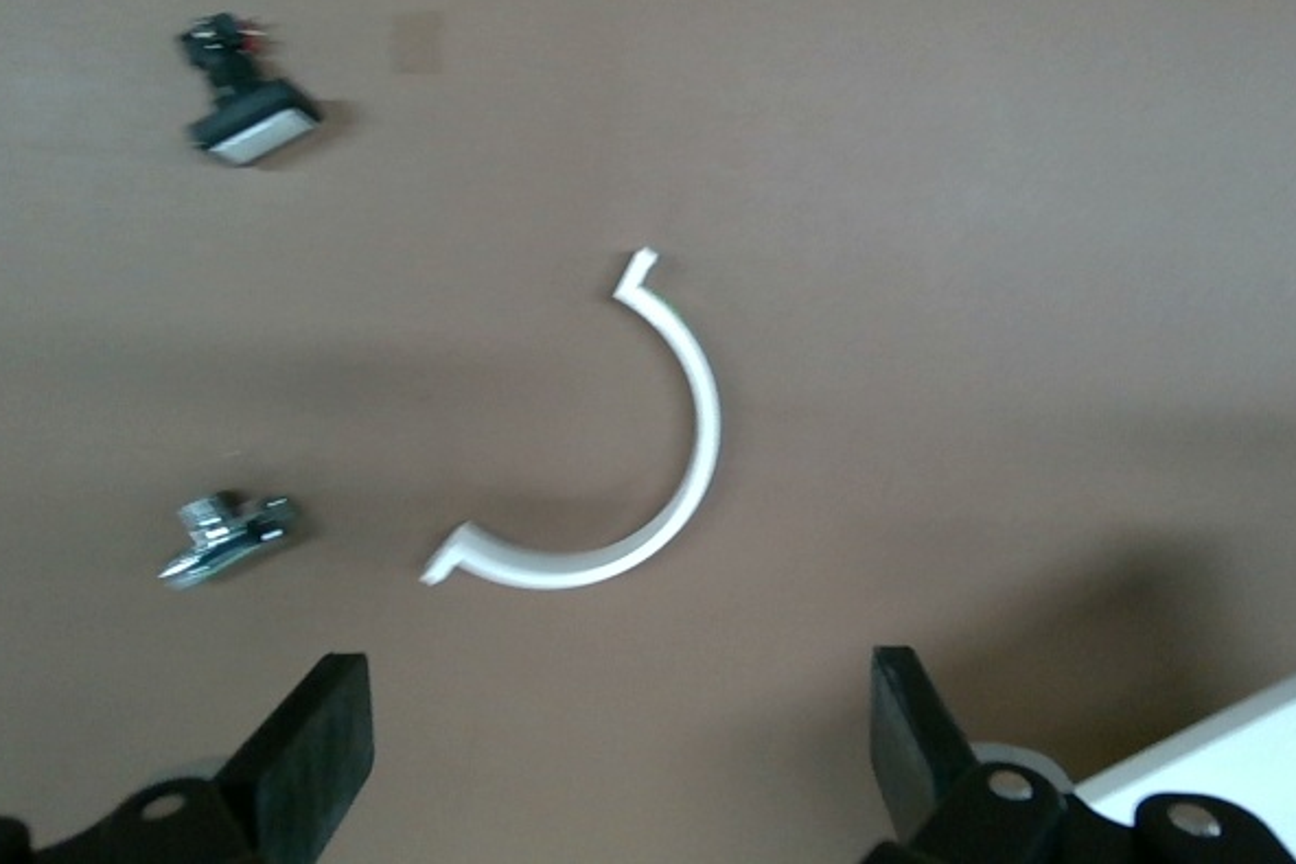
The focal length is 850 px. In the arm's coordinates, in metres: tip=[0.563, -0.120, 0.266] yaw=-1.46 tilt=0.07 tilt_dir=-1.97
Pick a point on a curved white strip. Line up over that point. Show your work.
Curved white strip: pixel (690, 484)
Going straight down, the gripper lands at: (626, 407)
Gap right in the picture ≈ 0.031 m
Gap up in the picture ≈ -0.037 m
Picture right, in the arm's axes = (cos(yaw), sin(yaw)) = (cos(-1.46), sin(-1.46)) = (0.111, -0.994)
Picture up, in the arm's axes = (-sin(yaw), cos(yaw)) = (0.994, 0.111)
Move = gap right × picture right + gap up × picture up = 0.031 × (0.111, -0.994) + (-0.037) × (0.994, 0.111) = (-0.033, -0.035) m
New position = tip + move = (0.563, -0.120) + (-0.033, -0.035) = (0.530, -0.155) m
Distance to move = √((-0.033)² + (-0.035)²) = 0.048 m
Already lined up (within 0.02 m)? 0.048 ≥ 0.02, so no
